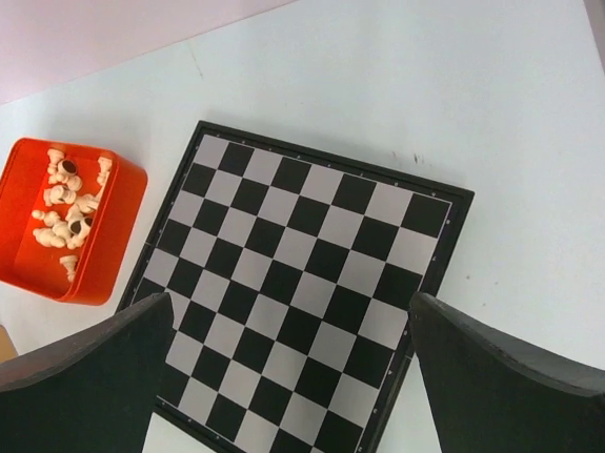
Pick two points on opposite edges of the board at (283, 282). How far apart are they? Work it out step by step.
Physical size ≈ 31.1 cm
Edge pixels: (219, 451), (333, 155)
Apparent size = sqrt((333 - 219)^2 + (451 - 155)^2) = 317 px
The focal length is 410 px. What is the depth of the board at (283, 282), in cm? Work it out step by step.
Depth = focal length * physical size / apparent size = 410 * 31.1 / 317 = 40.2 cm
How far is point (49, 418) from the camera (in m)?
0.075
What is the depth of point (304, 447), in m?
0.367
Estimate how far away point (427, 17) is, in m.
0.431
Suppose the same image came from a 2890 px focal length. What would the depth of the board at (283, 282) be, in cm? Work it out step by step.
Depth = focal length * physical size / apparent size = 2890 * 31.1 / 317 = 283.5 cm
